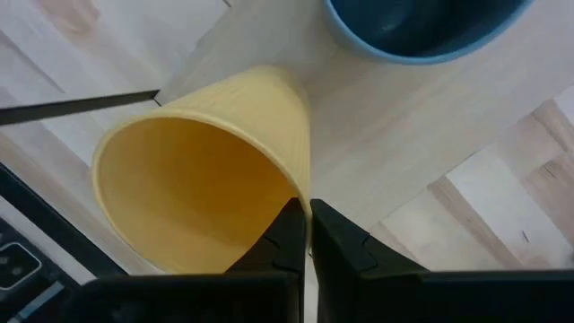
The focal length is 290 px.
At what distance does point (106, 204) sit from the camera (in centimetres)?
10.7

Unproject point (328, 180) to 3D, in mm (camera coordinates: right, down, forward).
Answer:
(34, 16, 233)

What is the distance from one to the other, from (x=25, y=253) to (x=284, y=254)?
1.364ft

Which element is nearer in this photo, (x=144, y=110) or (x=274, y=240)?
(x=274, y=240)

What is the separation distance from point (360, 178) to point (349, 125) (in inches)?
1.72

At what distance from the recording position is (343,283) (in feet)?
0.229

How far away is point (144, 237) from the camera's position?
0.119 m

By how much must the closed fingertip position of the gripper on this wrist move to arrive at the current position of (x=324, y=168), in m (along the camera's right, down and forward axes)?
(0.020, -0.013, 0.121)

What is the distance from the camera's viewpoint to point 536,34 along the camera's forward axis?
18.7 cm

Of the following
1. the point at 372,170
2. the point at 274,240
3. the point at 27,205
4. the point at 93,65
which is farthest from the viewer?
the point at 93,65

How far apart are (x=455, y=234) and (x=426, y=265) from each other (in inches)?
1.66

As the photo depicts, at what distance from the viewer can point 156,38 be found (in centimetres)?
26.2

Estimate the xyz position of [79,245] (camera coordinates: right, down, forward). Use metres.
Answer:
(-0.077, 0.031, 0.108)

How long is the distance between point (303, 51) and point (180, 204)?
0.135m

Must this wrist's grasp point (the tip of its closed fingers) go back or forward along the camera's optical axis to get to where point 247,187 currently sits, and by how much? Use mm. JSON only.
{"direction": "forward", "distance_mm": 54}

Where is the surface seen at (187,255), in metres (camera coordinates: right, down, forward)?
(-0.042, 0.041, 0.125)

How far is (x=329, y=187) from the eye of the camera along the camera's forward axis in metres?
0.235

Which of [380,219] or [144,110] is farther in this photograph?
[144,110]

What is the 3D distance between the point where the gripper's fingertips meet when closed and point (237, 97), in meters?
0.053

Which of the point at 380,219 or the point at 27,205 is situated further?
the point at 380,219

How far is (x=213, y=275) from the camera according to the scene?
0.119 feet

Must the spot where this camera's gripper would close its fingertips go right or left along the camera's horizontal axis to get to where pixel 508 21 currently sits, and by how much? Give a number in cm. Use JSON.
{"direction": "right", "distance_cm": 7.3}

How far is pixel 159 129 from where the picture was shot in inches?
4.85

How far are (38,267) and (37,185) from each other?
100 mm

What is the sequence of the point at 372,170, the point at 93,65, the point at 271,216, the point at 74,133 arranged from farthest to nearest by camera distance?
the point at 74,133 → the point at 93,65 → the point at 372,170 → the point at 271,216

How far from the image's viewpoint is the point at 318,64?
0.684 ft

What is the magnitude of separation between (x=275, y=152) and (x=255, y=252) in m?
0.035
